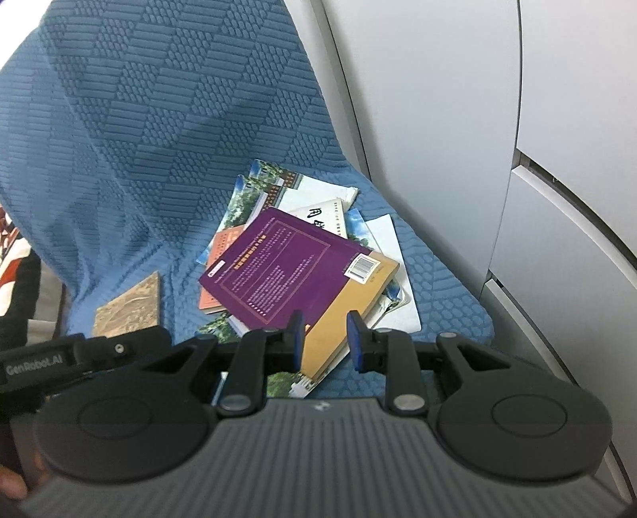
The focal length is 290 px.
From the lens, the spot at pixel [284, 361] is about nine centimetres away.
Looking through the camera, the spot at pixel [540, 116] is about nineteen centimetres away.
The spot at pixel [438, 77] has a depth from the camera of twenty-nine centimetres.
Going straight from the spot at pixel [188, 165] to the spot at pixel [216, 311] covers twenty-four centimetres.
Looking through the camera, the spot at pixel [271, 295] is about thirty-four centimetres away.
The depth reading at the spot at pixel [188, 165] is forty-three centimetres.
